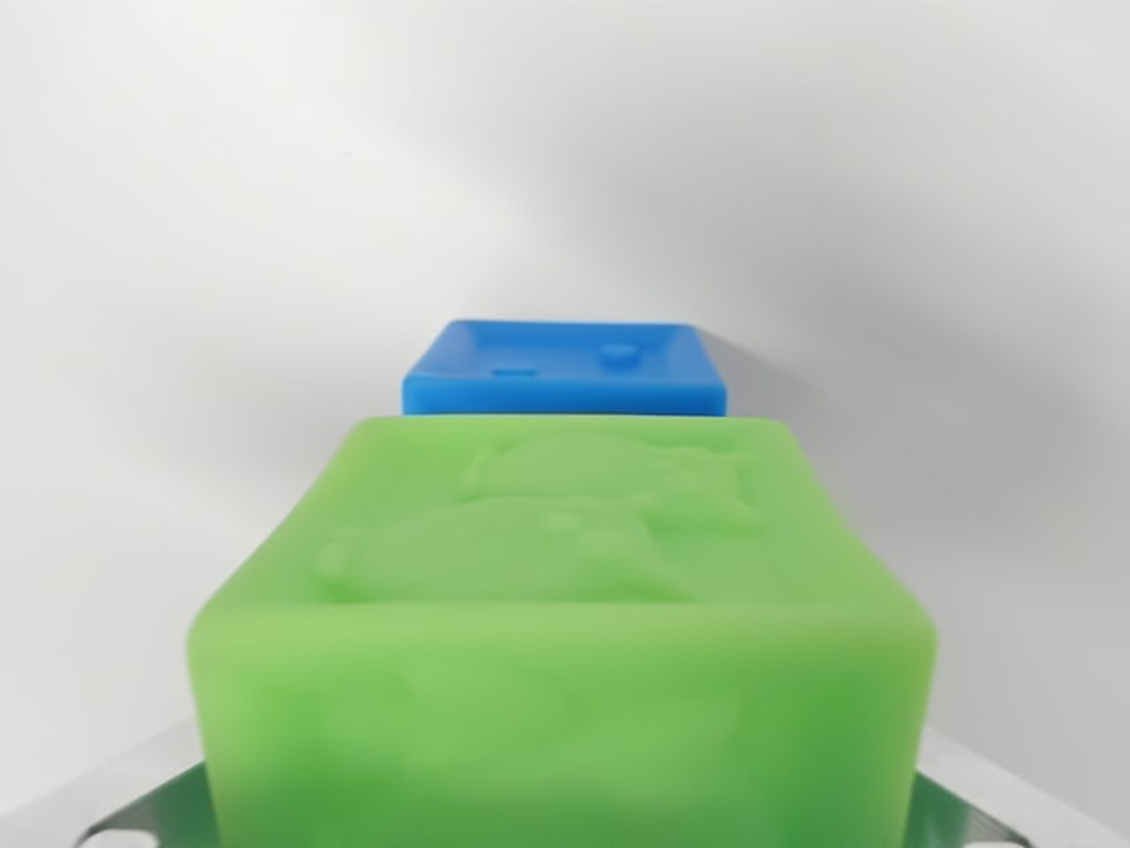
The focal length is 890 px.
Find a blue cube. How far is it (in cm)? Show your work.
Pixel: (484, 366)
Endpoints: (414, 367), (714, 367)
Size in pixels = 714 - 414 = 300 px
Physical size ≈ 5.4 cm
Depth = focal length × physical size / size in pixels = 890 × 5.4 / 300 = 16.0 cm
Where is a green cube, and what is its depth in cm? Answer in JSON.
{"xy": [519, 631], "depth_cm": 6.8}
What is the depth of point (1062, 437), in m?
0.201
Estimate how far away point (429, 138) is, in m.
0.185
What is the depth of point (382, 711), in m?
0.070
